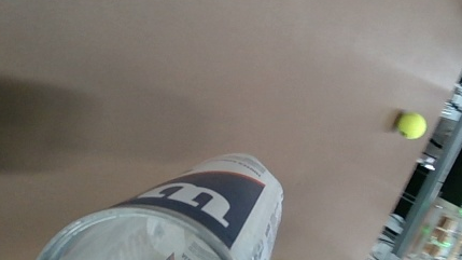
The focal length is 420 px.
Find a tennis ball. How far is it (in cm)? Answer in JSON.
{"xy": [411, 124], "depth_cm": 102.1}
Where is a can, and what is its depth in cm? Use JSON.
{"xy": [156, 254], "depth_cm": 20.1}
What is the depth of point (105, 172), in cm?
42.2
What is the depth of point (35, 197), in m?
0.375
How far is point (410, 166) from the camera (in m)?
1.363
